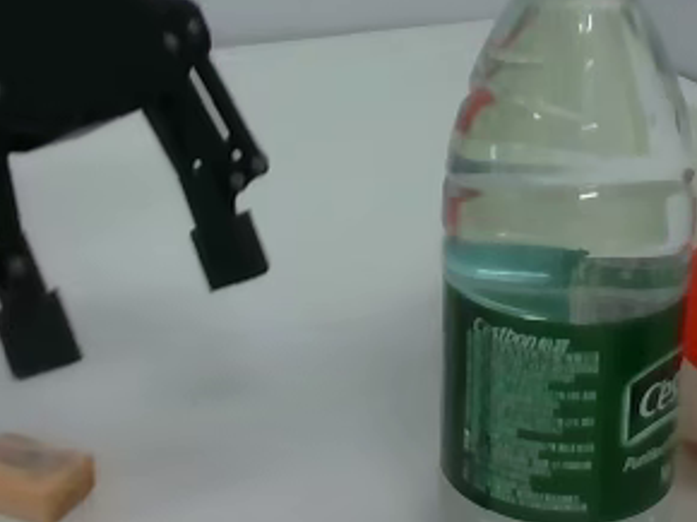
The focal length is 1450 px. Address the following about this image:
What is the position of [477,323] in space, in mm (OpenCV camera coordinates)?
(30, 15, 344)

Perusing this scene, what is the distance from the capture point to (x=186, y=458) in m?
0.44

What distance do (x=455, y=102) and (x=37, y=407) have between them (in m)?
0.36

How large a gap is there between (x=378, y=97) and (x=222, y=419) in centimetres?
34.3

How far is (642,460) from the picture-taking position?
0.35 m

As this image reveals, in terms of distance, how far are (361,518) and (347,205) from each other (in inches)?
9.34

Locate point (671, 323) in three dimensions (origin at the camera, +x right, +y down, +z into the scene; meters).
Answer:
(0.076, 0.015, 0.343)

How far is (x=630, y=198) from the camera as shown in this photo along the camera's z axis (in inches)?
12.83

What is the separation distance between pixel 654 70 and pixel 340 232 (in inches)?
11.02

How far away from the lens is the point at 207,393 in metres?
0.47

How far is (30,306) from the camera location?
36.4 centimetres

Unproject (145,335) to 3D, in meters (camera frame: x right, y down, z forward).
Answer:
(-0.071, 0.026, 0.511)

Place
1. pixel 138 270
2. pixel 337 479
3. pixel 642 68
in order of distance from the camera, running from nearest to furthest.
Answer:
1. pixel 642 68
2. pixel 337 479
3. pixel 138 270

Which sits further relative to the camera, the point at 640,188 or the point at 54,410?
the point at 54,410

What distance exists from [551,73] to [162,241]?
0.29m

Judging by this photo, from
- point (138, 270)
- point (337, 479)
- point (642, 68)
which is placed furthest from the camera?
point (138, 270)

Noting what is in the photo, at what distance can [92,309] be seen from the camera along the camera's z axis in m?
0.53

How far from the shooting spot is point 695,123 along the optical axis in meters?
0.54

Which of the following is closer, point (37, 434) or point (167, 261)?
point (37, 434)

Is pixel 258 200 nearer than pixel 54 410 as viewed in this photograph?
No

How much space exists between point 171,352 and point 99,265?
0.08 meters

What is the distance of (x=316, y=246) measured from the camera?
584 mm

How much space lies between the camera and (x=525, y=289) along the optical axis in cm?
33.3
